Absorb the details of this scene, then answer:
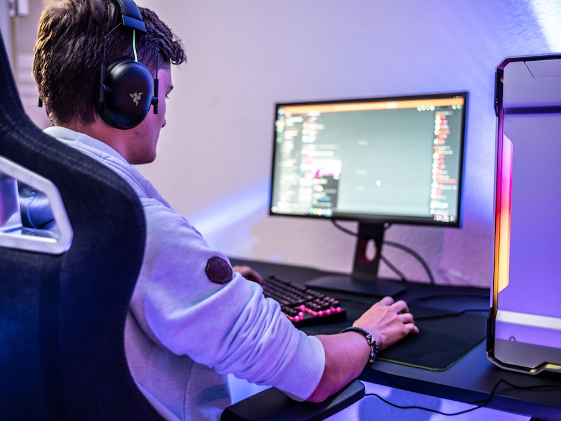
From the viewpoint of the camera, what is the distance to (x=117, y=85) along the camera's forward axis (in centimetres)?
79

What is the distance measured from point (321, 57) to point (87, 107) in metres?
1.01

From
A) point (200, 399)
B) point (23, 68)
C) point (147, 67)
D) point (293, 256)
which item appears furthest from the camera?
point (23, 68)

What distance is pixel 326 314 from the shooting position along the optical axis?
3.41ft

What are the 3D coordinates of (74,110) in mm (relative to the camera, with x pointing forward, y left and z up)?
(827, 322, 156)

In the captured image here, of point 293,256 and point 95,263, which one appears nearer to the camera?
point 95,263

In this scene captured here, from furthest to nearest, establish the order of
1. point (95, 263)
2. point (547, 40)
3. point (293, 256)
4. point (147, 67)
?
point (293, 256) > point (547, 40) > point (147, 67) > point (95, 263)

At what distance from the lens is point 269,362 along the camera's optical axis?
2.20 feet

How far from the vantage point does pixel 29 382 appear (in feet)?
1.83

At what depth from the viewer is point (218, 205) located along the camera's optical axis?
6.19ft

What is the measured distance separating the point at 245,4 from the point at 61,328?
1.51 m

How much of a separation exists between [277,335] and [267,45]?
1296 millimetres

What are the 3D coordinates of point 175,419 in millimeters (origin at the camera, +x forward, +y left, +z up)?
(670, 133, -264)

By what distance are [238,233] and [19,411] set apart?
1.28m

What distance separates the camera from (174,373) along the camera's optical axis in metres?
0.71

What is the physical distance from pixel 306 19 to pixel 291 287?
0.92m

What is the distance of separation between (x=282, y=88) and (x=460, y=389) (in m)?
1.23

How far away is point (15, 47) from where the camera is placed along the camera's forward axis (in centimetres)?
212

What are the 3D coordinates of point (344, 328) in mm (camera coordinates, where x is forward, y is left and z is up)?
(999, -120, -221)

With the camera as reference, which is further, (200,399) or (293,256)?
(293,256)

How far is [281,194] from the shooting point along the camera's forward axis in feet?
5.12

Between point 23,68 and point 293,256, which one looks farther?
point 23,68

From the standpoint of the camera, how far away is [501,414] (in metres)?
1.29
